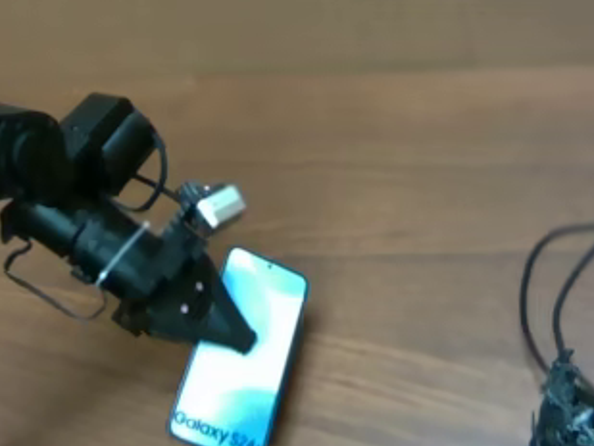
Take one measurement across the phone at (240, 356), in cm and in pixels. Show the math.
Physical size ≈ 6.9 cm
Endpoints: (201, 343), (286, 371)
Size in pixels = √((286 - 201)² + (371 - 343)²) = 89 px
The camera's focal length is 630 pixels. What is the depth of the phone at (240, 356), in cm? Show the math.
Distance = focal length × physical size / size in pixels = 630 × 6.9 / 89 = 48.8 cm
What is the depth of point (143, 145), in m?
0.505
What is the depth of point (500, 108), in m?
0.669
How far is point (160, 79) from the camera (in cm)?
93.2
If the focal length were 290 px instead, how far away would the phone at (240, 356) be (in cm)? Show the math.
Distance = focal length × physical size / size in pixels = 290 × 6.9 / 89 = 22.5 cm
